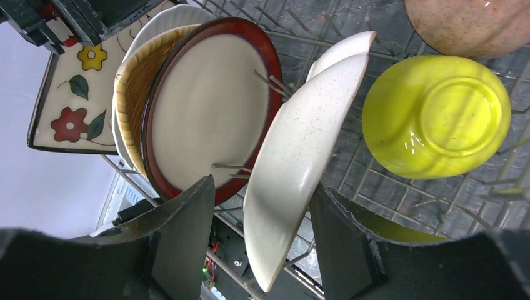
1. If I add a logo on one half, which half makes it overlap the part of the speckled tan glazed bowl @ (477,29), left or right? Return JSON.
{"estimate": "right"}
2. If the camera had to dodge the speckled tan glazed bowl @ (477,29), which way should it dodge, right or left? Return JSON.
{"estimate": "left"}
